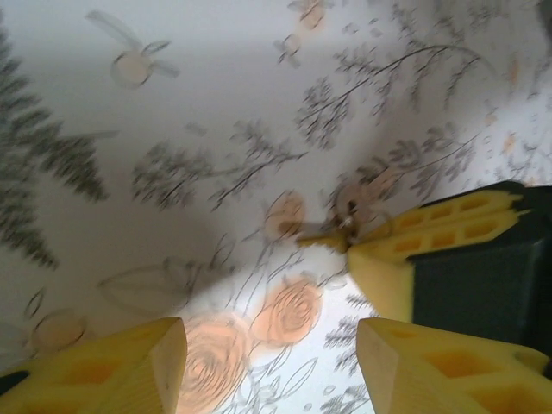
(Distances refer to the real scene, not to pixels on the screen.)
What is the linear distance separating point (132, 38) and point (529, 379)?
0.358 ft

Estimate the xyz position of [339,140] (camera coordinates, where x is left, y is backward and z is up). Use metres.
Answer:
(-0.023, -0.130, 0.026)

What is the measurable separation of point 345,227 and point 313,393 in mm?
75

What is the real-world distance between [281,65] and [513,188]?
0.099 metres

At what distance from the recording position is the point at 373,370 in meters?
0.083

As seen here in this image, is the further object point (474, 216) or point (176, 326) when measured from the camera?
point (474, 216)

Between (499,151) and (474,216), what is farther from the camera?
(499,151)

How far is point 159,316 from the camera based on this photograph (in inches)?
3.83

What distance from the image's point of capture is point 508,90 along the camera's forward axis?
8.51 inches

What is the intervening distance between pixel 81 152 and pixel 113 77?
0.020 metres

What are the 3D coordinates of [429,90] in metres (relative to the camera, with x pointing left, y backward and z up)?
(-0.073, -0.162, 0.057)

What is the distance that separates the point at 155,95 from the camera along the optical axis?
8.7cm

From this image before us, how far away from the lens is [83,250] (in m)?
0.082

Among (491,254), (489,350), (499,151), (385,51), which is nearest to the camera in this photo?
(489,350)

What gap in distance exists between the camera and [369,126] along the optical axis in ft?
0.458

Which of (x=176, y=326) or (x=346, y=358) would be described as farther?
(x=346, y=358)

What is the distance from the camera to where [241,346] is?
0.386ft

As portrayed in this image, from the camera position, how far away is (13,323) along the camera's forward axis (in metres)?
0.076

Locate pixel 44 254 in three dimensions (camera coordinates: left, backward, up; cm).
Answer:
(5.5, -7.8, -1.1)

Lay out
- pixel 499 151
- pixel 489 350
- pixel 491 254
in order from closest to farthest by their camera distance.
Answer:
1. pixel 489 350
2. pixel 491 254
3. pixel 499 151

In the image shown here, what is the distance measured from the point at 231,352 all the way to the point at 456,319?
75mm

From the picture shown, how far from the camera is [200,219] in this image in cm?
10.0
